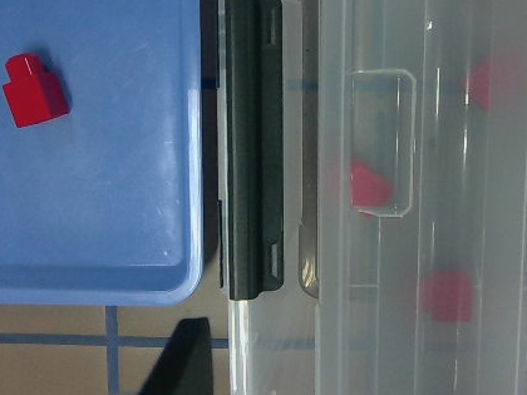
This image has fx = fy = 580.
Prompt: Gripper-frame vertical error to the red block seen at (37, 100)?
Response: It's 1.4 in up in the gripper's frame.

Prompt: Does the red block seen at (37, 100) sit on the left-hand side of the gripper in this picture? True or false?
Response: true

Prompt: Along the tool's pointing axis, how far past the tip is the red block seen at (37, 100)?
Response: I'd say 12.6 in.

